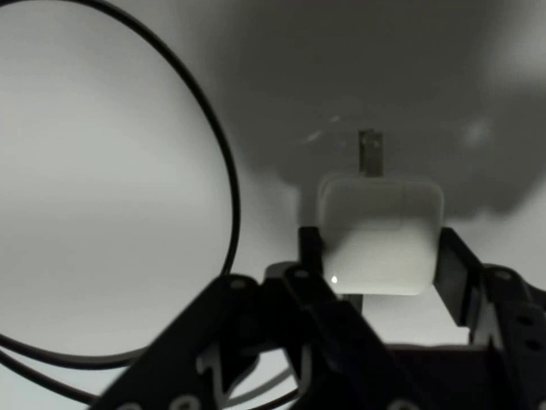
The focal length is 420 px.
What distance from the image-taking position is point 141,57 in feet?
0.669

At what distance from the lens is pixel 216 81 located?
0.646 ft

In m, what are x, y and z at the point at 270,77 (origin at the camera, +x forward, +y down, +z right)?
(0.190, -0.058, -0.001)

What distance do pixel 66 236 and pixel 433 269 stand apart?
0.185 metres

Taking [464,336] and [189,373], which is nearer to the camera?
[189,373]

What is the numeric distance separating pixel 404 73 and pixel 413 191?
6.0cm

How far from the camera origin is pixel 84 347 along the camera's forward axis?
238mm

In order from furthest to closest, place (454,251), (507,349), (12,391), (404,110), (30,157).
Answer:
(12,391), (30,157), (404,110), (454,251), (507,349)

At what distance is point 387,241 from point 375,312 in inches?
2.28

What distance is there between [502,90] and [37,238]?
23.9 centimetres

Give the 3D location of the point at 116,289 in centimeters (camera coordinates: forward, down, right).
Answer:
(22.7, 4.5, -8.2)

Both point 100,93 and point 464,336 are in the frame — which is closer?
point 464,336

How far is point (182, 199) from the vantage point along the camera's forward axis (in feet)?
0.688

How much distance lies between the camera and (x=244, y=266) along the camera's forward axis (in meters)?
0.208

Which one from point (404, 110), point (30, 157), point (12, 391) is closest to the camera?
point (404, 110)

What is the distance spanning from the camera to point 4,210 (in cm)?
23.6

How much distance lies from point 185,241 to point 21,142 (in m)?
0.100

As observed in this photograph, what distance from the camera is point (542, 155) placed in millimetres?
167

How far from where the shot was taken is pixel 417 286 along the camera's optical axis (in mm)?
154

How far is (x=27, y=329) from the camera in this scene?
245mm

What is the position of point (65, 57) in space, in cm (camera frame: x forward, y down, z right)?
(21.3, -7.2, -10.1)

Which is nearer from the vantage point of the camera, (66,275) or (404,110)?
(404,110)

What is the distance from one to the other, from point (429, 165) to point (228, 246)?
102 millimetres
